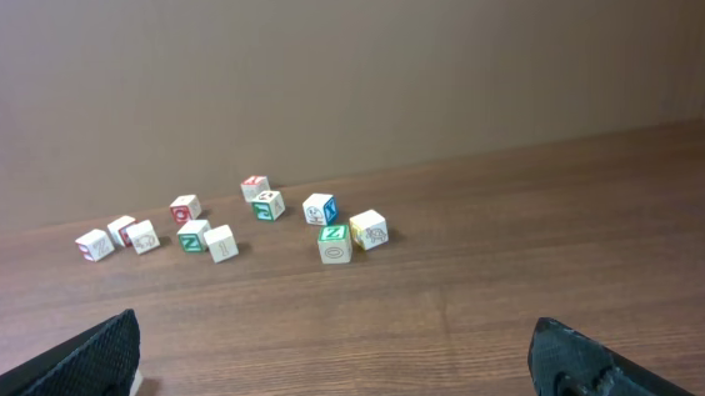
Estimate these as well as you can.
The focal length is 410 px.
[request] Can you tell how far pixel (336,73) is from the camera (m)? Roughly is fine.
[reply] Roughly 0.57 metres from the viewpoint.
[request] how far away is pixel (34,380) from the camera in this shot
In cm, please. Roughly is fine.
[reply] 6 centimetres or so.
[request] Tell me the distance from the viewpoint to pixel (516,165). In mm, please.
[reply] The depth is 579 millimetres.
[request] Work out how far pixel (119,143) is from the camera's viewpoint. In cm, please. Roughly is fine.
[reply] I'd estimate 60 centimetres.
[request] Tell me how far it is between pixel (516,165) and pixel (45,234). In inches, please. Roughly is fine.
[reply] Roughly 29 inches in a straight line.
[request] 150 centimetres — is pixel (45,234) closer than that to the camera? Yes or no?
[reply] Yes
